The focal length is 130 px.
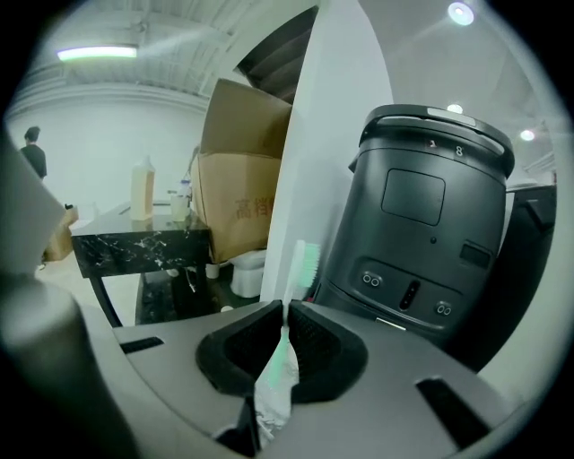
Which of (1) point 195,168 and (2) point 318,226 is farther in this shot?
(2) point 318,226

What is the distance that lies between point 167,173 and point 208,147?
2.678m

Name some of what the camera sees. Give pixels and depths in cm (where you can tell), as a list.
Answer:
- toothbrush (271, 411)
- big black machine (431, 223)
- cardboard box (239, 193): 55.6 cm
- white pillar (336, 108)

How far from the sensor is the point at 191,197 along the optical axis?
0.568m

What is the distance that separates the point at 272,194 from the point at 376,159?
48.3 cm

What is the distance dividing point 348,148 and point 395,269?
2.200 feet

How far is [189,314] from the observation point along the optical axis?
0.600 metres

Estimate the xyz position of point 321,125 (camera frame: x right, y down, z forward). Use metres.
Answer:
(0.135, -0.417, 0.442)

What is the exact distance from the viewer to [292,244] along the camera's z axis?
1.766 ft

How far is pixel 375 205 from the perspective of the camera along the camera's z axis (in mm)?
340

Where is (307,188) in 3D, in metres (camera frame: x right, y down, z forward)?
(0.076, -0.161, 0.497)

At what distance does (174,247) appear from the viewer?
0.397 metres

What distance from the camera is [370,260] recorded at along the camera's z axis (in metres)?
0.351

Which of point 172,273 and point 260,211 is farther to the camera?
point 172,273

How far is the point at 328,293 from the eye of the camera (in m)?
0.459

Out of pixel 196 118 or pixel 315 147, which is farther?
pixel 196 118

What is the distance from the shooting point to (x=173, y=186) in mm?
2130

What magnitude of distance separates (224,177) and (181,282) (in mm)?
808
